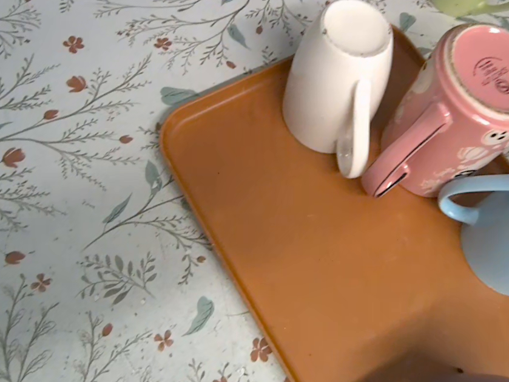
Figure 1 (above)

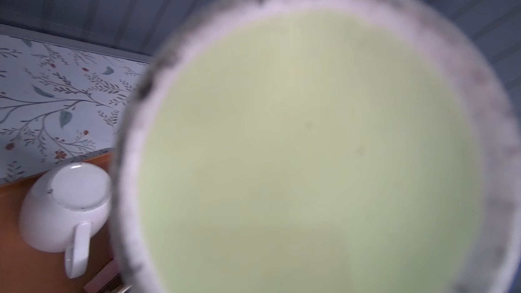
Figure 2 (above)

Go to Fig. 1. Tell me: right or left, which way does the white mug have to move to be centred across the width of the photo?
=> left
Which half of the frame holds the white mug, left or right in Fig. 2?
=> left
